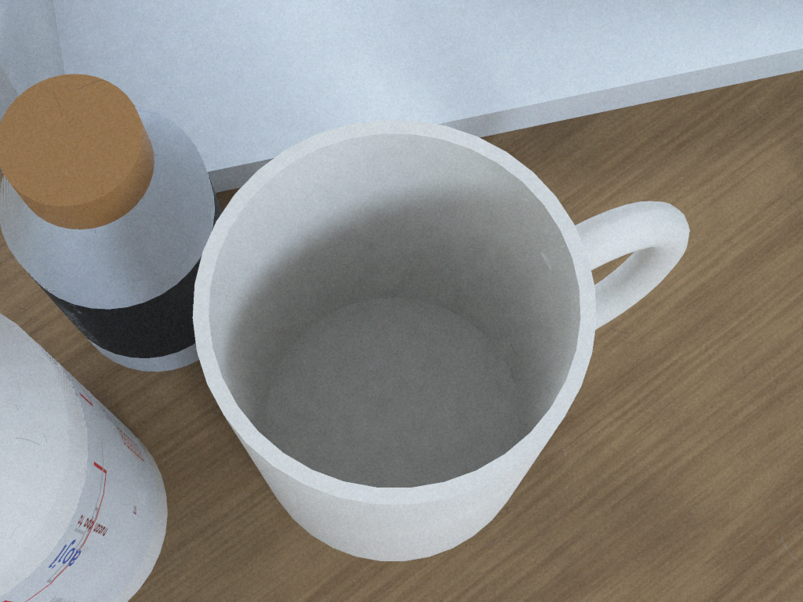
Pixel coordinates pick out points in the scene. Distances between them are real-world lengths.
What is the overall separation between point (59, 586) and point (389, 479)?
0.098 meters

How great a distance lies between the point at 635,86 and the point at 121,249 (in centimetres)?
16.5

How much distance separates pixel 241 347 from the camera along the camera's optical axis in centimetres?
26.8

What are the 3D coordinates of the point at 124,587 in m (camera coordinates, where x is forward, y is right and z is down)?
(0.296, -0.070, 0.072)

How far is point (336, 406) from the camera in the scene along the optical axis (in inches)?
12.71

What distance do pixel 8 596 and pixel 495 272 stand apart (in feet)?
0.425

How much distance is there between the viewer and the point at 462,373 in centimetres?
32.6

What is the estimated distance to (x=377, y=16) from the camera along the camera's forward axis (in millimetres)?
348

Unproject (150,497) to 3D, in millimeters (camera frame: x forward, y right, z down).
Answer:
(296, -63, 49)

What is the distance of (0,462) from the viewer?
20.6cm

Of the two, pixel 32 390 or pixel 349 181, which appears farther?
pixel 349 181

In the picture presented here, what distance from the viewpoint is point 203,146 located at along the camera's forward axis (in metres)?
0.334

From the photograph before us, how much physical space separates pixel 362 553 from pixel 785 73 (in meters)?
0.194

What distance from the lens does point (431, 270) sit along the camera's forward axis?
306 mm

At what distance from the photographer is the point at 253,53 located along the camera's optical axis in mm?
343

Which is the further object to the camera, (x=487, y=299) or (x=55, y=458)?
(x=487, y=299)

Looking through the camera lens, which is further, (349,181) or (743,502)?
(743,502)
